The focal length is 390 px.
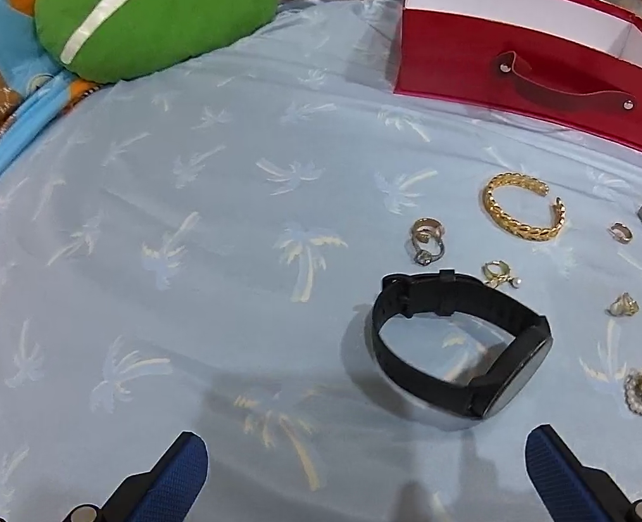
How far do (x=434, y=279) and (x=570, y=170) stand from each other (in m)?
0.20

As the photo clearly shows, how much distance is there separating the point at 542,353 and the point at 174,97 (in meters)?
0.42

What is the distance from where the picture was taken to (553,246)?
21.7 centimetres

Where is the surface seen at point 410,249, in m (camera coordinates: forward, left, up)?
(0.219, -0.051, 0.007)

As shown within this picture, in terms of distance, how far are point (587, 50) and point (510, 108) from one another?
102 mm

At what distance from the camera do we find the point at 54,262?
9.38 inches

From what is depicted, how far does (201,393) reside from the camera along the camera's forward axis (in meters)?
0.17

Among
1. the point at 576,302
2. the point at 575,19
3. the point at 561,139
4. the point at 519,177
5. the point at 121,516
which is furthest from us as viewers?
the point at 575,19

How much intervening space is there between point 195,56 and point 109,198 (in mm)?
310

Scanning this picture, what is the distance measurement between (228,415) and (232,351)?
0.03m

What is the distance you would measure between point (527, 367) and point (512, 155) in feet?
0.68

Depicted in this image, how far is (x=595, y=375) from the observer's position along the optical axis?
15.9cm

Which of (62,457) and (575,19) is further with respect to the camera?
(575,19)

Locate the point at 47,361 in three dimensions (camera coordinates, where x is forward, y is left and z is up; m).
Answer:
(0.187, 0.167, -0.052)

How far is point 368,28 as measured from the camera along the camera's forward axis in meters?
0.44

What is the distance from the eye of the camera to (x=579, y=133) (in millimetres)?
310

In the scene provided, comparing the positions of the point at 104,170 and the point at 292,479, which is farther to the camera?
the point at 104,170

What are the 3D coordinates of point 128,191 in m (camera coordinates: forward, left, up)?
(0.280, 0.152, 0.059)

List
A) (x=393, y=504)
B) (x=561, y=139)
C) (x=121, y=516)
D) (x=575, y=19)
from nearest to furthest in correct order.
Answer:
(x=121, y=516) → (x=393, y=504) → (x=561, y=139) → (x=575, y=19)

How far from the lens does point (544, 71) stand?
28.3 centimetres

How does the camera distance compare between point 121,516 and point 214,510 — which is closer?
point 121,516

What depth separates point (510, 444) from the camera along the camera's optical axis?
0.14 m

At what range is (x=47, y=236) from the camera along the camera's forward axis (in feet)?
0.85
